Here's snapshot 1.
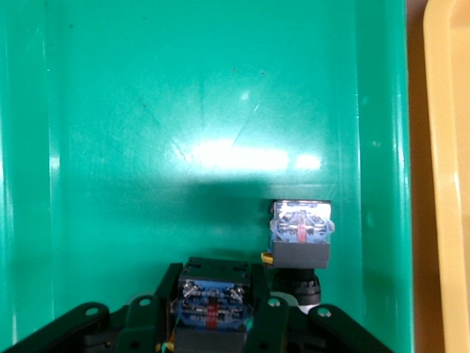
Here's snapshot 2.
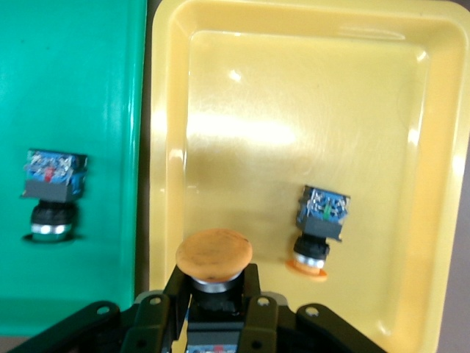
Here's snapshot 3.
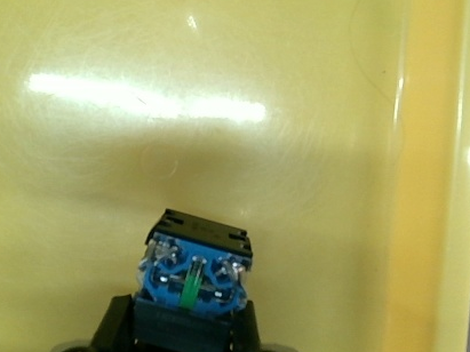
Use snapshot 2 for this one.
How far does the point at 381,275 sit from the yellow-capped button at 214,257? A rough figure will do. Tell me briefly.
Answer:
About 0.22 metres apart.
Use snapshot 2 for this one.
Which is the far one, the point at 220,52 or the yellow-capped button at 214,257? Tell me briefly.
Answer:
That's the point at 220,52.
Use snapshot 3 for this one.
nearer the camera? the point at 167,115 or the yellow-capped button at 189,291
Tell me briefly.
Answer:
The yellow-capped button at 189,291, by the look of it.
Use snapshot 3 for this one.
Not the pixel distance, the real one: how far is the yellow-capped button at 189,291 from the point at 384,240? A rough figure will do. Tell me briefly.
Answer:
It's about 0.11 metres.
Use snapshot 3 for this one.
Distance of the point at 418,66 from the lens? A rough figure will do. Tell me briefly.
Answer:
It's roughly 0.20 metres from the lens.
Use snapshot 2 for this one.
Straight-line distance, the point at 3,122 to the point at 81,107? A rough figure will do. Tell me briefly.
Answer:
0.07 metres or so.
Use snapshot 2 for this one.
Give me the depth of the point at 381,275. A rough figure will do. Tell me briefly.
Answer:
Its depth is about 0.28 metres.
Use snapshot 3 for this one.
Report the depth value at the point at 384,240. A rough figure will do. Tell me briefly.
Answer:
About 0.21 metres from the camera.
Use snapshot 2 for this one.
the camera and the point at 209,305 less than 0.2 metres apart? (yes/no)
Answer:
yes
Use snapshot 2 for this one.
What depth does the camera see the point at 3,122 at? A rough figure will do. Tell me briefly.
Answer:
0.24 metres, roughly.
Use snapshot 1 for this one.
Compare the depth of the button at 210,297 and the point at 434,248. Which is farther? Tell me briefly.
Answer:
The point at 434,248, I'd say.
